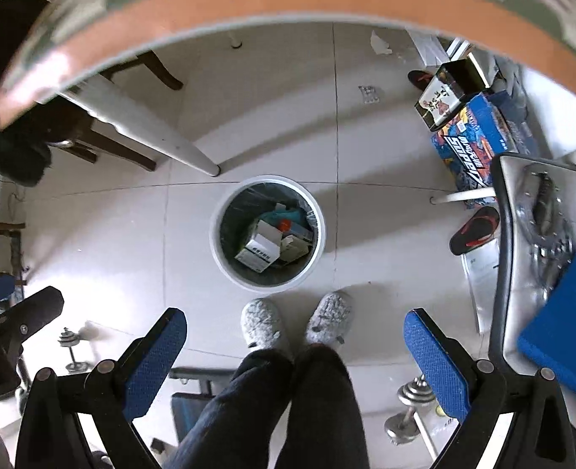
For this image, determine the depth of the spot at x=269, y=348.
70.2 centimetres
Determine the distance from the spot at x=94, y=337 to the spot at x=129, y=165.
81.4 centimetres
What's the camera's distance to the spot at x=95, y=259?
91.0 centimetres
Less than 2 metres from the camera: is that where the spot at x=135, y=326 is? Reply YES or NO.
YES
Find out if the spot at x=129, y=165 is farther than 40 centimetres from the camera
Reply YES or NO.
YES
